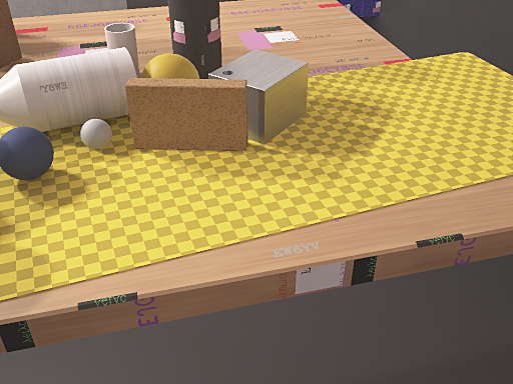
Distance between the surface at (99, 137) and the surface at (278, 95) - 16 cm
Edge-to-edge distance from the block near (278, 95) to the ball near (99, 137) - 9 cm
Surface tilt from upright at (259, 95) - 1 degree
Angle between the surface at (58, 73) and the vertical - 57 degrees
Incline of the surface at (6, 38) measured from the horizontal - 90 degrees
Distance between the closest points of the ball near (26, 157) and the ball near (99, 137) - 3 cm
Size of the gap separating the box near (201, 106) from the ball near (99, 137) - 2 cm
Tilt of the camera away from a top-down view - 54 degrees
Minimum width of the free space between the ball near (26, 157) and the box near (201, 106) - 7 cm
